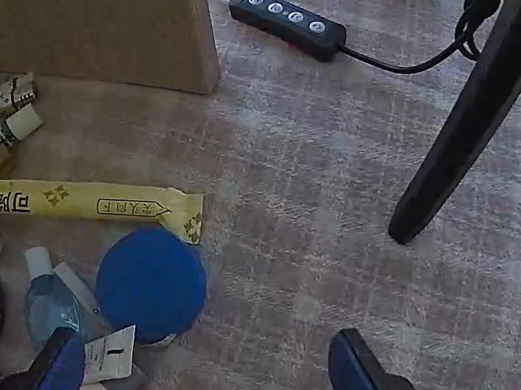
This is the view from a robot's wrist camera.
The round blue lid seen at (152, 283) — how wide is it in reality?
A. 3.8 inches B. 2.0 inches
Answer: B. 2.0 inches
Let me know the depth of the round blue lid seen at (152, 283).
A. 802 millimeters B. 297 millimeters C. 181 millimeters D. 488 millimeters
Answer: C. 181 millimeters
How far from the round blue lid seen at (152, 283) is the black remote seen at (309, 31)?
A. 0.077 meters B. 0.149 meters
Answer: B. 0.149 meters
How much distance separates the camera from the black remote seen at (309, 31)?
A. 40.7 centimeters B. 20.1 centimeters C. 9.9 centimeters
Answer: B. 20.1 centimeters
